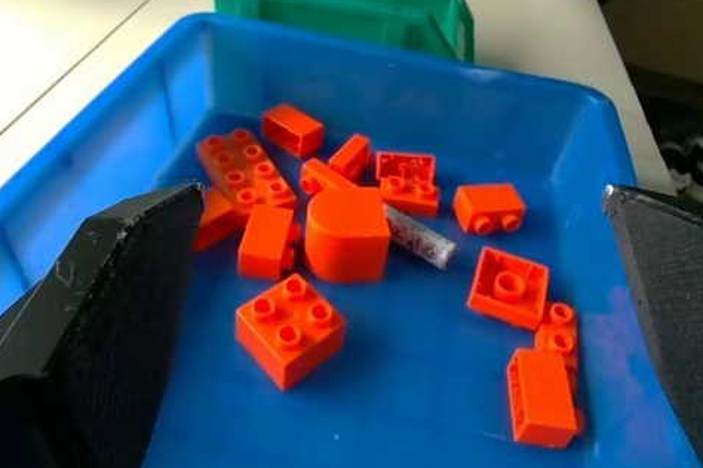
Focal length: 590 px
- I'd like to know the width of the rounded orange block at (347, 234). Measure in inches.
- About 1.4 inches, judging by the image.
